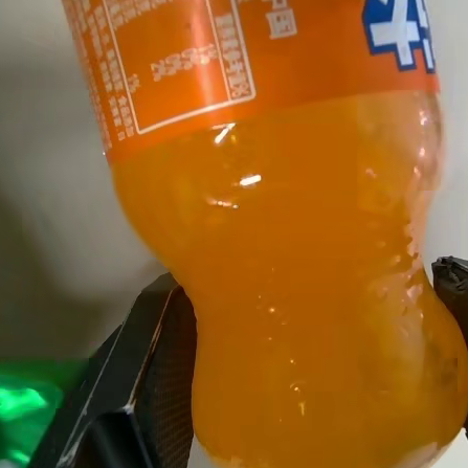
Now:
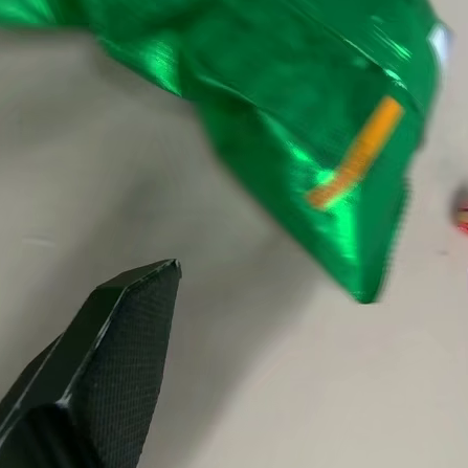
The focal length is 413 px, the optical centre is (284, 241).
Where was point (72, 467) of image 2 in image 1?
on the gripper
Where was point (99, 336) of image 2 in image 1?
on the gripper
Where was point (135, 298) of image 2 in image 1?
on the gripper
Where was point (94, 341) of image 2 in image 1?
on the gripper
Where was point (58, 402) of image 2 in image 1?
on the gripper
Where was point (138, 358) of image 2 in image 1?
on the gripper
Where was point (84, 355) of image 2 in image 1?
on the gripper
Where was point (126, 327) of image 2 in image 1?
on the gripper
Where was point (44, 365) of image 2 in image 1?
on the gripper
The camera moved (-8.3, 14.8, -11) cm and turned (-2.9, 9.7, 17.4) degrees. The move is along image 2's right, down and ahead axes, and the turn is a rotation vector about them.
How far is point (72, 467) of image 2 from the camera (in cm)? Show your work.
Match in image 1: it moves with the camera, so can't triangulate
Estimated depth ≈ 5.9 cm
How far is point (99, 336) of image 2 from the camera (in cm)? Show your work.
Match in image 1: it moves with the camera, so can't triangulate
Estimated depth ≈ 6.4 cm
